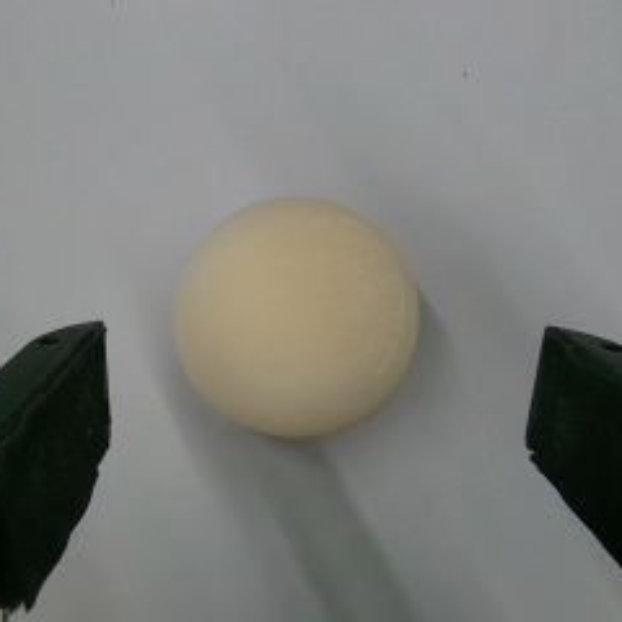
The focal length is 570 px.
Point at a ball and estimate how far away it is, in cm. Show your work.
Pixel: (296, 322)
Edges: (211, 403), (383, 230)
Apparent span = sqrt((383 - 211)**2 + (403 - 230)**2) = 244 px
Actual span ~ 6.7 cm
Depth = focal length * actual span / apparent span = 570 * 6.7 / 244 = 15.7 cm
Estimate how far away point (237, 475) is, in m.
0.165
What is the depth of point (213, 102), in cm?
20.3
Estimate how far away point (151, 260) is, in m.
0.185
